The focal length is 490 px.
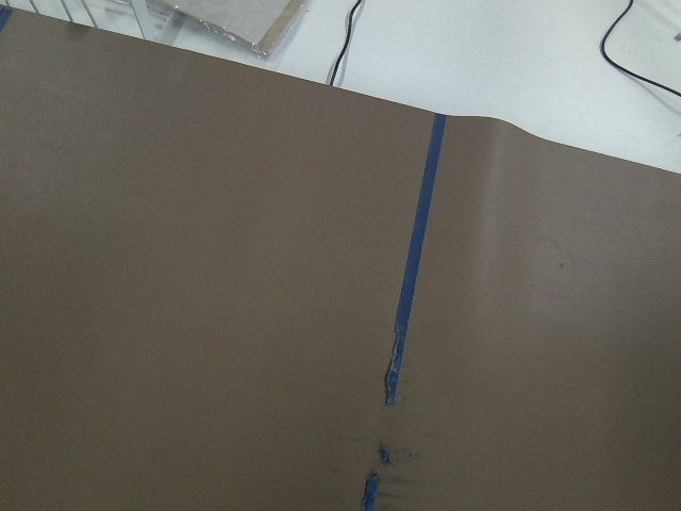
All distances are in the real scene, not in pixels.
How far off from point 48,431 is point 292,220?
228mm

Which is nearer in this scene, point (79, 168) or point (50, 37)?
point (79, 168)

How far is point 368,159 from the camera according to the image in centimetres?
42.6

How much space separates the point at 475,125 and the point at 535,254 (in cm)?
12.9

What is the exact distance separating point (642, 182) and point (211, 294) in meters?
0.386

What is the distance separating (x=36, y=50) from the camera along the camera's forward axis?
0.435 m

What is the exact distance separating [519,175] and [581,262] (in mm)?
90

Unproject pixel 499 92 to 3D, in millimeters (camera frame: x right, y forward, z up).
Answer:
(189, 590, 198)

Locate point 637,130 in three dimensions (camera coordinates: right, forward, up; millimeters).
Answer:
(354, 588, 153)

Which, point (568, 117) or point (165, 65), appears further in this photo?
point (568, 117)

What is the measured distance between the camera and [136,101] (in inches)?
16.78

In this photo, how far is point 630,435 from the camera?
37.0 cm

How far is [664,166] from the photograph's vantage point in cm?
57.3

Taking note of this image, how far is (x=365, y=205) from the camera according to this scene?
412 millimetres

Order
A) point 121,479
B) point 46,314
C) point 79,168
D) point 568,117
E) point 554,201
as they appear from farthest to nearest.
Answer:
point 568,117, point 554,201, point 79,168, point 46,314, point 121,479

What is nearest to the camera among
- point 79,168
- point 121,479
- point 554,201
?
point 121,479

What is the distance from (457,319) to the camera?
1.269 feet

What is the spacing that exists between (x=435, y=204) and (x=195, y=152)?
0.678 feet

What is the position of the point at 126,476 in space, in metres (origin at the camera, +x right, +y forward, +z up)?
(-0.145, 0.333, -0.147)

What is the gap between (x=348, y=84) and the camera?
1.884 ft

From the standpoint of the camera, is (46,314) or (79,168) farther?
(79,168)

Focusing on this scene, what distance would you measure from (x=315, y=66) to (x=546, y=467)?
0.471 meters

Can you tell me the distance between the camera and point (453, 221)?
414 millimetres
